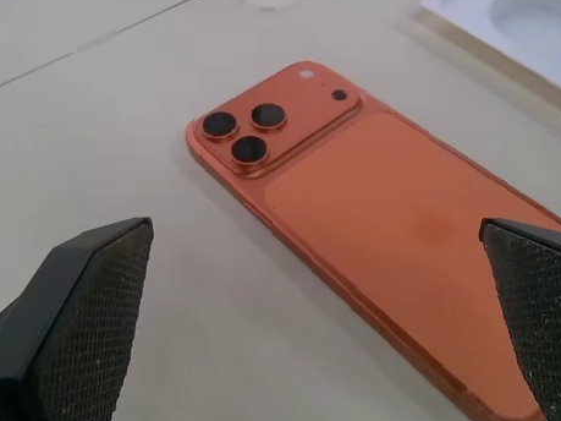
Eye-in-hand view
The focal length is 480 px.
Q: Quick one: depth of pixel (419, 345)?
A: 14.0 centimeters
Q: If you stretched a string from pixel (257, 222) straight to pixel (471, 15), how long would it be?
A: 16.2 centimeters
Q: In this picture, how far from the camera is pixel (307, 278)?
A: 16.7 centimeters
